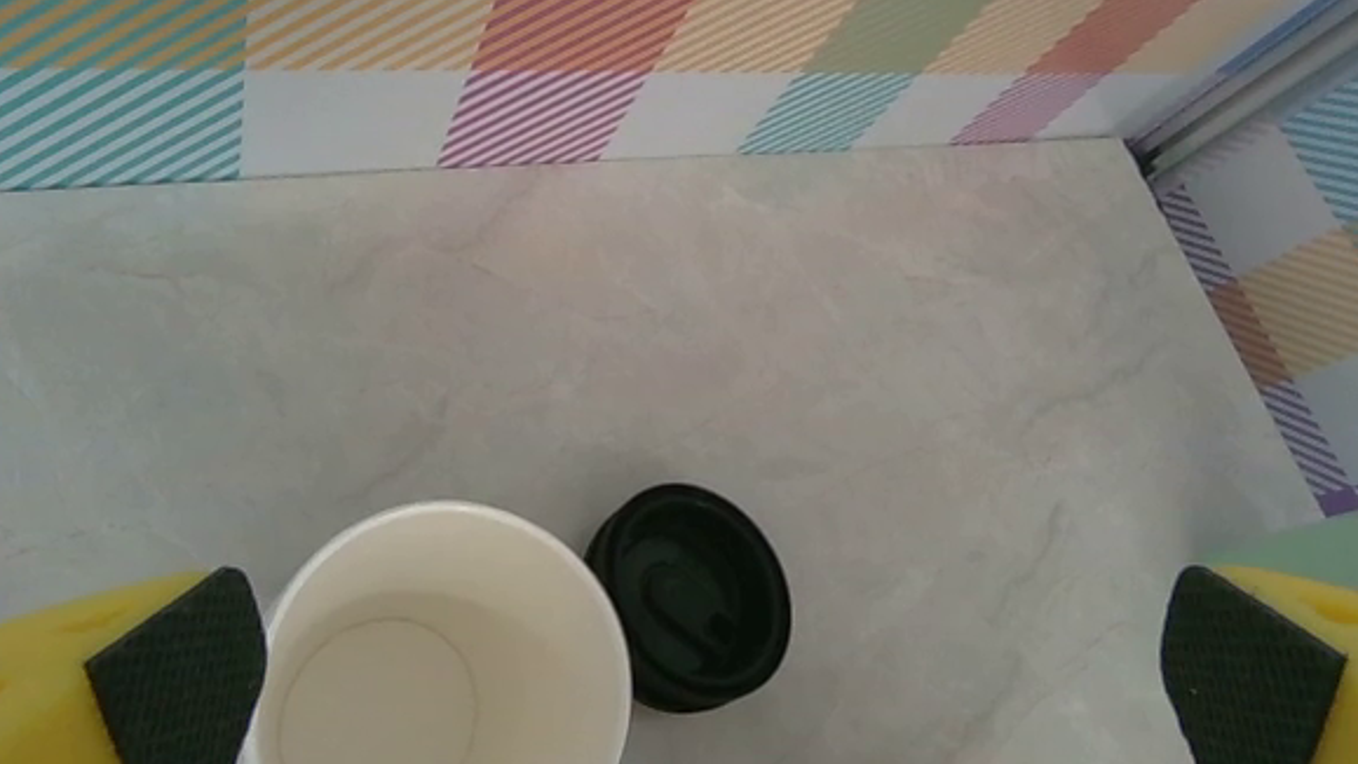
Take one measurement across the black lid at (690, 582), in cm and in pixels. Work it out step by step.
True span ≈ 8.8 cm
Opposite edges: (656, 486), (731, 698)
Apparent span = sqrt((731 - 656)^2 + (698 - 486)^2) = 225 px
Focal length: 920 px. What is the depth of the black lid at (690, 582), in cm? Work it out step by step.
Distance from the camera = focal length * true span / apparent span = 920 * 8.8 / 225 = 36.0 cm
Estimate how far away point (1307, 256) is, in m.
0.695
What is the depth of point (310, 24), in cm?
33.6
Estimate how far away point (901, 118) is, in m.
0.571
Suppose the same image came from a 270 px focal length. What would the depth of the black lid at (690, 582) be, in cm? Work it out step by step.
Distance from the camera = focal length * true span / apparent span = 270 * 8.8 / 225 = 10.6 cm
